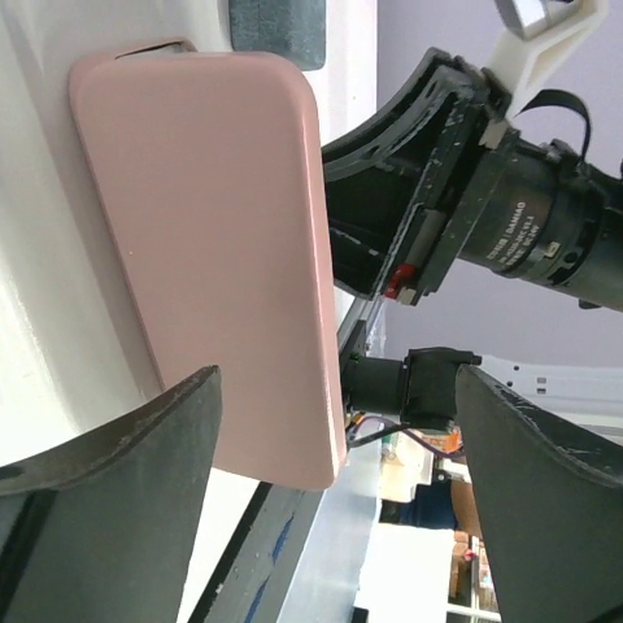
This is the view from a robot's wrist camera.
Relative to the gripper, how far over to the left or right is the pink case seen at (203, 142)? Measure in centimetres.
3.8 cm left

What's the approach distance from the fingertips to the pink case seen at (203, 142)? Measure in centimetres.
approximately 4.9 cm

